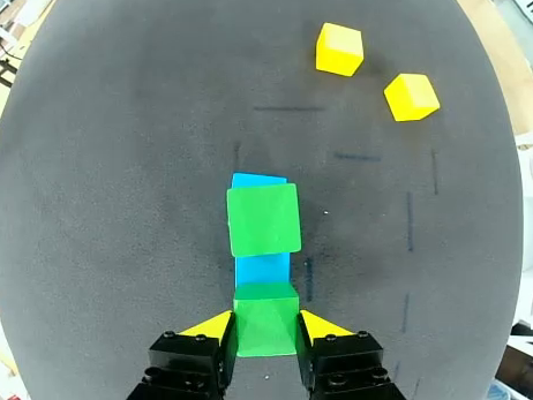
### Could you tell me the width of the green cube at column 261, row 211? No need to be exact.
Probably around 3cm.

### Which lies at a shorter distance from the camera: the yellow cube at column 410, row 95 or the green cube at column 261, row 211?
Should be the green cube.

